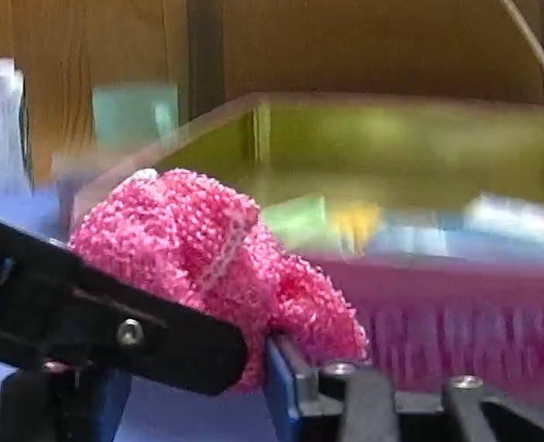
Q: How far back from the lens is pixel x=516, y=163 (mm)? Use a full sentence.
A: Pixel x=516, y=163 is at a depth of 472 mm.
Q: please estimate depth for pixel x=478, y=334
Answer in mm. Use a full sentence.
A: In camera coordinates, pixel x=478, y=334 has a depth of 204 mm.
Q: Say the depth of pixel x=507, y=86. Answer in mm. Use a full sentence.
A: The z-distance from the camera to pixel x=507, y=86 is 525 mm.
